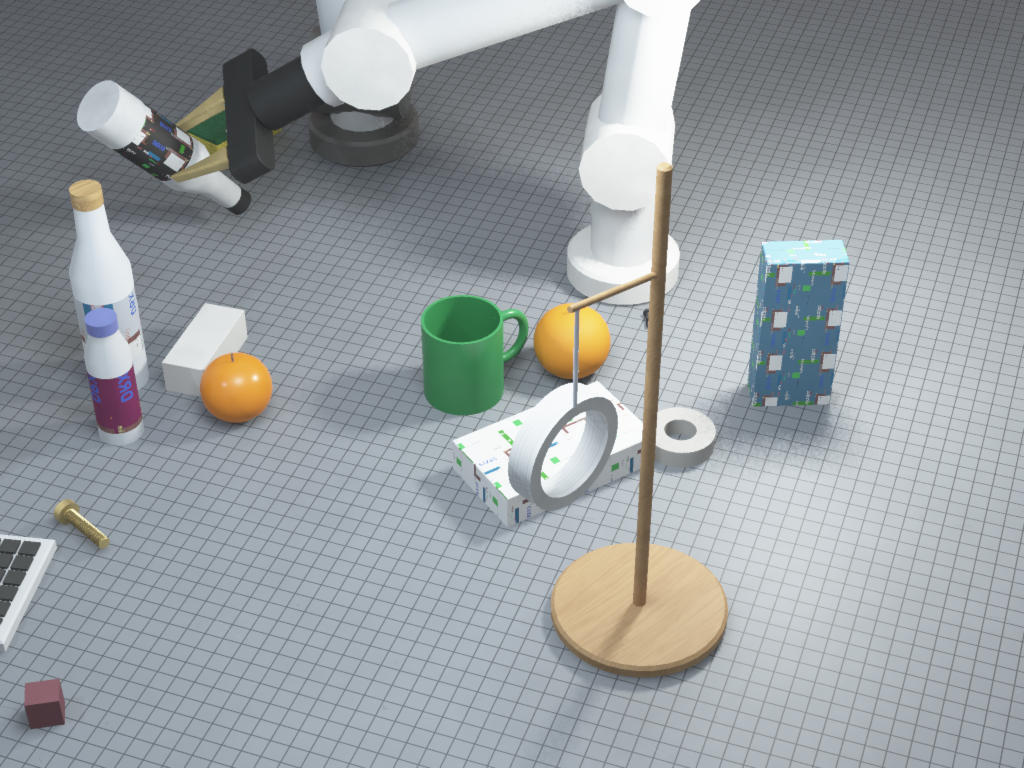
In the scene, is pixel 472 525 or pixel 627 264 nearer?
pixel 472 525

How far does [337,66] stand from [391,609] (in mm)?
570

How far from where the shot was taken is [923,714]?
147.6cm

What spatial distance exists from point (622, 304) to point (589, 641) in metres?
0.51

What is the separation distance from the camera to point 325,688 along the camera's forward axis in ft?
4.92

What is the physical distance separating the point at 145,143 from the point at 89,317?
27.8 centimetres

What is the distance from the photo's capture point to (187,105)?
226.4cm

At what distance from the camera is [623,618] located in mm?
1543

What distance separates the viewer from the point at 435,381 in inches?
69.54

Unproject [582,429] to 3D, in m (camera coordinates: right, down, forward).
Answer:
(0.068, 0.044, 1.706)

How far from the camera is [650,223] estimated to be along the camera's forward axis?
74.74 inches

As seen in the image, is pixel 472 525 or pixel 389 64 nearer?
pixel 472 525

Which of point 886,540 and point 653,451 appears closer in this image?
point 653,451

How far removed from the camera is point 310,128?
215.7cm

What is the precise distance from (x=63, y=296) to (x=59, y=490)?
1.052ft

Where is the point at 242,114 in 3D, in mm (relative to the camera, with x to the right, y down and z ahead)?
(-286, -286, 1881)

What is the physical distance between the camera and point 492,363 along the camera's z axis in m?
1.76

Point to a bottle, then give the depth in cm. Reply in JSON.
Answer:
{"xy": [103, 273], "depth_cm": 171.8}
